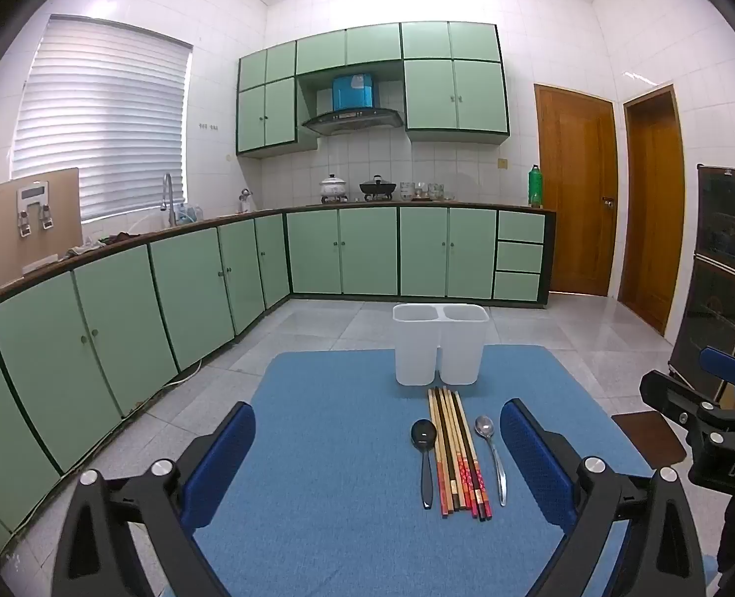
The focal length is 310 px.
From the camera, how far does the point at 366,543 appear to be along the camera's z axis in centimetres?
22.5

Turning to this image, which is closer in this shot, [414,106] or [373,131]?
[414,106]

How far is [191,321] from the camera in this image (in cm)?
140.6

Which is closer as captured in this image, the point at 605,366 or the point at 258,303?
the point at 605,366

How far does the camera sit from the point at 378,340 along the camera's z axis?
1.751 m

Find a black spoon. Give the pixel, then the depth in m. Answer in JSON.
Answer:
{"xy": [424, 448], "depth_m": 0.333}

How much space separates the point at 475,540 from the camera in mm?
215

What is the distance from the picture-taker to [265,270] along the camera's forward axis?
2121mm

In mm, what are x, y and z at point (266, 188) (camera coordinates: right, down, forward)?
(-1034, -1130, 2841)

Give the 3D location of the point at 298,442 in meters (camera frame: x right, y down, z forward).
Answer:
(-0.095, 0.193, 0.371)

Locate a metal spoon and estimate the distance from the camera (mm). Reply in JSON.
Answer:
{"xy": [484, 427], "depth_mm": 364}

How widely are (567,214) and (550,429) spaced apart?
259.4 cm

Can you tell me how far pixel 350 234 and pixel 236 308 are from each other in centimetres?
101.1

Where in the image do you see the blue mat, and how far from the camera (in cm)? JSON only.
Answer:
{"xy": [328, 522], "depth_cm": 25.1}

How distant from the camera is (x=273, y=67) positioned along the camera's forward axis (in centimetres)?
200.1

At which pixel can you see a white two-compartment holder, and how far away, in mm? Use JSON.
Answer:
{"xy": [440, 347], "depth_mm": 456}

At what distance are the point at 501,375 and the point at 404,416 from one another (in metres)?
0.207

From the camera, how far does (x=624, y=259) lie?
2.053m

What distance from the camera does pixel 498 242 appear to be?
2013 millimetres

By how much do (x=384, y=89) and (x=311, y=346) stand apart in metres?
2.278

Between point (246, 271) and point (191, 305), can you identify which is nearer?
point (191, 305)
